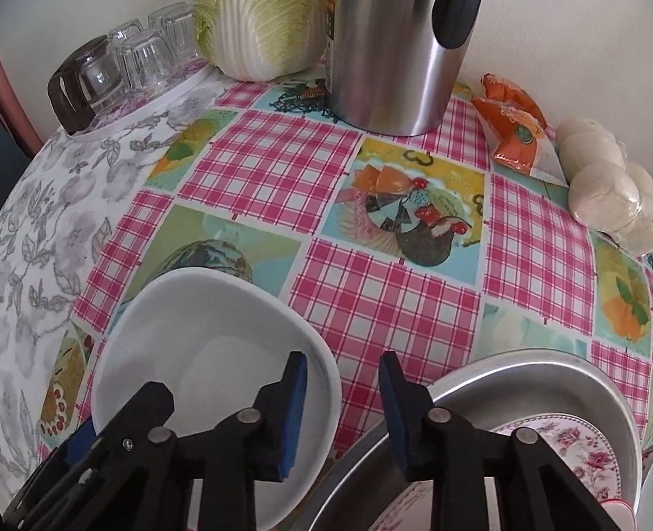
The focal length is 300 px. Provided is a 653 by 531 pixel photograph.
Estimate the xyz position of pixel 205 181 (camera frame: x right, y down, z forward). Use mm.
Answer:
(-101, -71, 226)

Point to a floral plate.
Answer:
[589,456]

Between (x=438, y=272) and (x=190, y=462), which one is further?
(x=438, y=272)

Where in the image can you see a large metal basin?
[558,387]

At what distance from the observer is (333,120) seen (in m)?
0.265

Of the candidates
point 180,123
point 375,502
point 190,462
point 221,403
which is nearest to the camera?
point 190,462

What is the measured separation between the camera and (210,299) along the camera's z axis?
0.450 feet

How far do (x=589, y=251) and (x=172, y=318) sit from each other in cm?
34.2

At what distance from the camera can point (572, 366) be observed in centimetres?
11.1

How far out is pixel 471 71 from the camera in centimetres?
31.5

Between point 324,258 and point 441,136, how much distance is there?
18.0cm

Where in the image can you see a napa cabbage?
(264,10)

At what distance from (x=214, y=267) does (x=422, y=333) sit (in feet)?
0.473

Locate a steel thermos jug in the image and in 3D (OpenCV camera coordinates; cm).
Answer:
[389,39], at (4.5, -17.4, 17.4)

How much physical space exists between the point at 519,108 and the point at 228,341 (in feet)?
1.153

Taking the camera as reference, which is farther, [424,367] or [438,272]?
[438,272]

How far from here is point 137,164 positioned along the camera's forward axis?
0.243 metres

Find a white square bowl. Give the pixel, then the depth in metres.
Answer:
[206, 363], 0.164 metres

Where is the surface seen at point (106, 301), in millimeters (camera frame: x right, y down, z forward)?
(-172, 24, 182)

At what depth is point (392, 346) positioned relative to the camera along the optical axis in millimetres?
172

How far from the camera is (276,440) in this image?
7.0cm

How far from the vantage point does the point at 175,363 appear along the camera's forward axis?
0.154 meters
